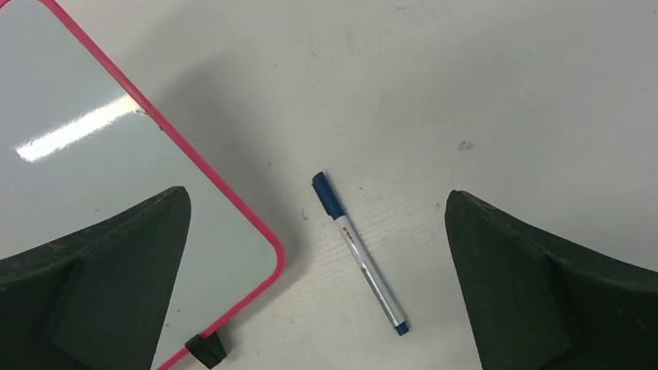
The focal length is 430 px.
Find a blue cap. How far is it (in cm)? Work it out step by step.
Position in the image: (323, 188)
Opposite edges: (316, 174), (338, 218)
Apparent span = √((338 − 316)² + (218 − 174)²) = 49 px
Physical span ≈ 4.1 cm
Depth = focal length × physical span / apparent span = 430 × 4.1 / 49 = 36.0 cm
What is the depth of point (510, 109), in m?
0.337
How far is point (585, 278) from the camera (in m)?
0.070
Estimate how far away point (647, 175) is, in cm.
29.9
